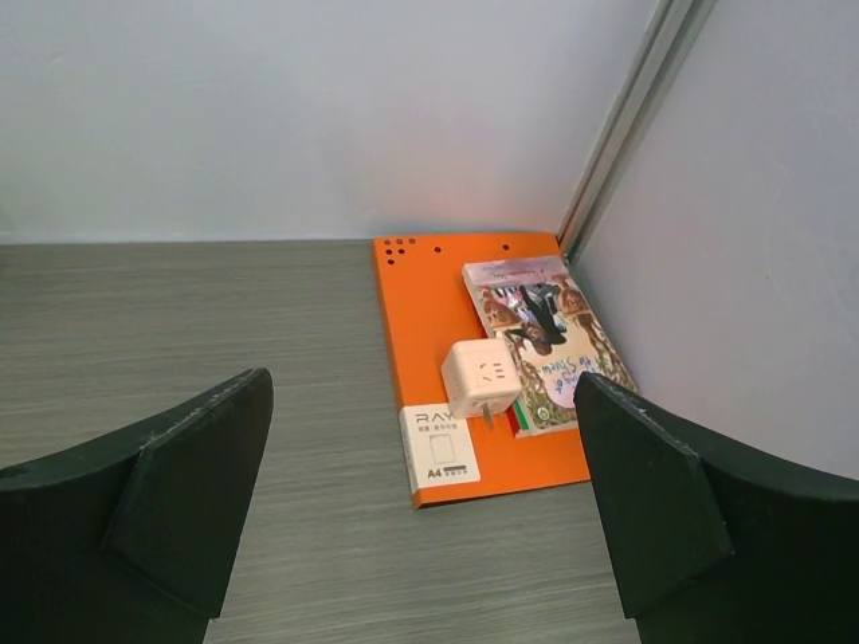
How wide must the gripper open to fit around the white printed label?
63 mm
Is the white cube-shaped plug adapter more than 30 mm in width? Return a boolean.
True
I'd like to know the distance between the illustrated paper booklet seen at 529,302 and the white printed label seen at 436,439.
183 mm
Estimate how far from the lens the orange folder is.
576 mm
